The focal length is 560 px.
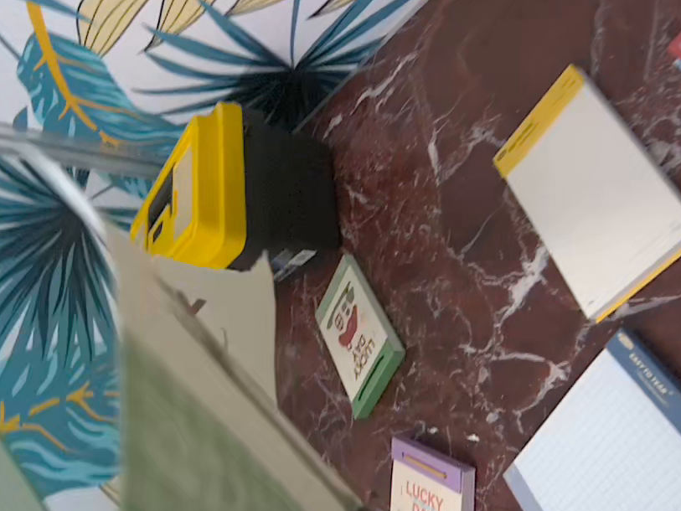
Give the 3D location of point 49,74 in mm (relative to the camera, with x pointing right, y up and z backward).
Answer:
(-377, 220, -722)

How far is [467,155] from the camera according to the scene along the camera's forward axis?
51.3 centimetres

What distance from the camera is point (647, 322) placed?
1.185 feet

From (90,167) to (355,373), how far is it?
557 millimetres

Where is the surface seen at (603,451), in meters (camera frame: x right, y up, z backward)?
(0.168, -0.115, -0.366)

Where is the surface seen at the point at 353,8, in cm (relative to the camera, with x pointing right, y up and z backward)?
(1.4, 26.5, -63.2)

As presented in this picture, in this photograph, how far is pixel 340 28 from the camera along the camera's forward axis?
65.9 centimetres

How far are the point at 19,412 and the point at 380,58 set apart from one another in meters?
0.636

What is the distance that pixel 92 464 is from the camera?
800 millimetres

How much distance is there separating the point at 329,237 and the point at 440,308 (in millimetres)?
197

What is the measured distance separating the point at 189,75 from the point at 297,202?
9.13 inches

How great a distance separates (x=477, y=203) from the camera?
1.632 feet

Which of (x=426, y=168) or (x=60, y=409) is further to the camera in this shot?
(x=60, y=409)

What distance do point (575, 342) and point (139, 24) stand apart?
560 mm

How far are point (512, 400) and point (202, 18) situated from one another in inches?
19.71

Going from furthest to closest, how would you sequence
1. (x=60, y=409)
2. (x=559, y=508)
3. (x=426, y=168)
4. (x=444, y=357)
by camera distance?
(x=60, y=409) > (x=426, y=168) > (x=444, y=357) > (x=559, y=508)

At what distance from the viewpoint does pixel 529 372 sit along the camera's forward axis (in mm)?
437

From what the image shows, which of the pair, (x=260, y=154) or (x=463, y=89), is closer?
(x=463, y=89)

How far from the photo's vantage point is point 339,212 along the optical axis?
2.291ft

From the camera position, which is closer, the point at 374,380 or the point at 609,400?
the point at 609,400

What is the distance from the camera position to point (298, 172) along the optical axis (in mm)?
666

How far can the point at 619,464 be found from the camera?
35.6 centimetres

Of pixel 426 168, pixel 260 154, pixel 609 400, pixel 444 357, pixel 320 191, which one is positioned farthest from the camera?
pixel 320 191
